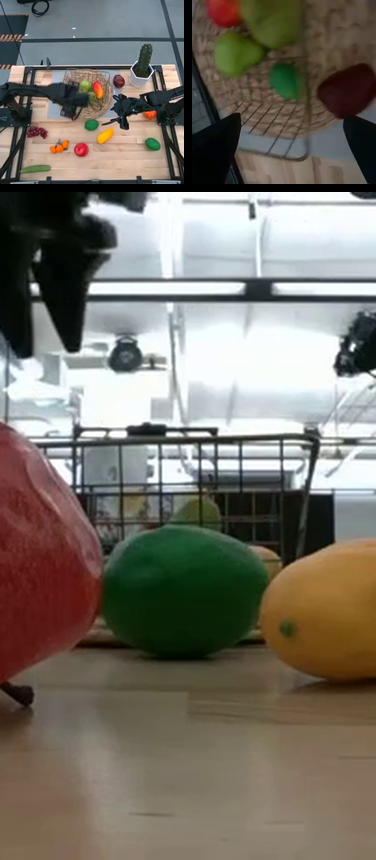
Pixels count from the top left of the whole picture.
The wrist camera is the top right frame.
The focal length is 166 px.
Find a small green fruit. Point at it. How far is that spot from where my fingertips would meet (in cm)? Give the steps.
Where the fingertips would meet: at (295, 122), depth ≈ 11.0 cm
Small green fruit: at (286, 80), depth ≈ 26.1 cm
Ahead = object depth − fingertip depth = 26.1 − 11.0 = 15.1 cm
Right of the fingertips ≈ -0.1 cm
Down from the fingertips ≈ -3.9 cm
Distance = √(ahead² + right² + down²) = √(15.1² + (-0.1)² + (-3.9)²) = 15.6 cm
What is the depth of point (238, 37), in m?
0.273
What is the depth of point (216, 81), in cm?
38.8
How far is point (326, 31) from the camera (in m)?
0.255
